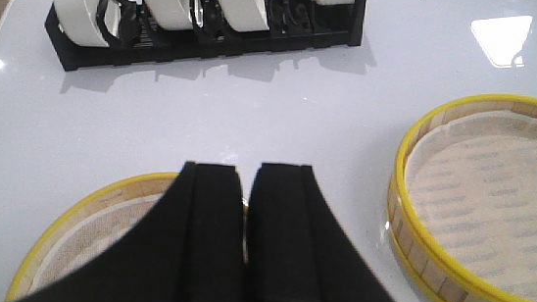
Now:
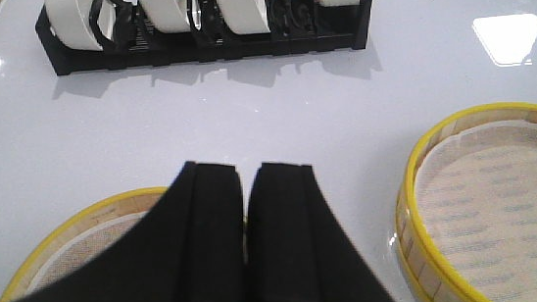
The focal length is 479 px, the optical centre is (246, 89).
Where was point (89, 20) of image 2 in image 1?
[96, 17]
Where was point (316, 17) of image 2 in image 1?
[313, 15]
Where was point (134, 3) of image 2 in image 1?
[139, 2]
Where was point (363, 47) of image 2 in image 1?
[358, 44]
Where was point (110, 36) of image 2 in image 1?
[115, 34]
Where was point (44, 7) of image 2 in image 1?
[53, 5]
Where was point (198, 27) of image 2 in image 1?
[200, 25]
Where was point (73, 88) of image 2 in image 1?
[81, 83]
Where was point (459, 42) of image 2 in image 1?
[450, 39]
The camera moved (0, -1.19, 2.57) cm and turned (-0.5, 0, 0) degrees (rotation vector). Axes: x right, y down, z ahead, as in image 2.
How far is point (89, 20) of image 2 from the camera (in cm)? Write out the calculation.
Match in image 1: (96, 17)
Lens distortion: small
Corrected for the turn = (96, 17) rotated by (0.5, 0, 0) degrees = (96, 13)
Disparity in x = 96 − 89 = 7 px, too small to triangulate
Depth by eye ≈ 58.6 cm
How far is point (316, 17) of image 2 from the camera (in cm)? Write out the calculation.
Match in image 1: (313, 15)
Lens distortion: small
Corrected for the turn = (313, 15) rotated by (0.5, 0, 0) degrees = (313, 11)
Disparity in y = 11 − 17 = -6 px, too small to triangulate
Depth by eye ≈ 62.1 cm
